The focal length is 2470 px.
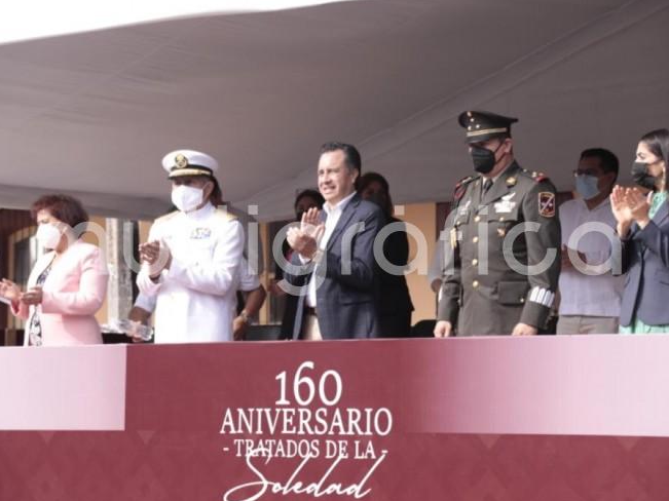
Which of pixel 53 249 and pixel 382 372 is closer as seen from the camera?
pixel 382 372

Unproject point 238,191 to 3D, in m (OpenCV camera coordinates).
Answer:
(-0.58, -0.36, 15.02)

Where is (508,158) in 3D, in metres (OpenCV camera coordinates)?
(0.65, -0.34, 9.25)

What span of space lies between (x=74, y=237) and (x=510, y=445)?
4002 millimetres

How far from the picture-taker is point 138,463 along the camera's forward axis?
27.7 ft

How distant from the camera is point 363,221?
31.4ft

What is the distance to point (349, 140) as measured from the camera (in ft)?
44.7

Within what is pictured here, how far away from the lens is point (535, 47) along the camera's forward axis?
11861 mm

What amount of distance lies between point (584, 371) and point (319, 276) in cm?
243

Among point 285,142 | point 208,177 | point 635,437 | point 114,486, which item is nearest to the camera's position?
point 635,437

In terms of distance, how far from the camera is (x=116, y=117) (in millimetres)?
12685

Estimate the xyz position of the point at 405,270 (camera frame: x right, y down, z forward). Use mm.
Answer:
(291, 82, 10165)

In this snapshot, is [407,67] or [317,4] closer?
[317,4]

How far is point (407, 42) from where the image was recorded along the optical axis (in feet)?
37.3

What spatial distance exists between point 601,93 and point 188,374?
4.02 m

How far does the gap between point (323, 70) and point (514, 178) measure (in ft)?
9.52

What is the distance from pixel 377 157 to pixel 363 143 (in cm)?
13

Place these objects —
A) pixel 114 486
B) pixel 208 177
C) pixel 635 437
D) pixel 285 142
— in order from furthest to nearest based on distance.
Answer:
pixel 285 142 > pixel 208 177 > pixel 114 486 > pixel 635 437

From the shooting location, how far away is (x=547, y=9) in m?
10.9

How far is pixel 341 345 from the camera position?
25.9 ft

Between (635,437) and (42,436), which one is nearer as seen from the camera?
(635,437)

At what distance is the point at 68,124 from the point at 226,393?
4.84m

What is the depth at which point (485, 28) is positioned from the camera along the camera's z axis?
11.2m
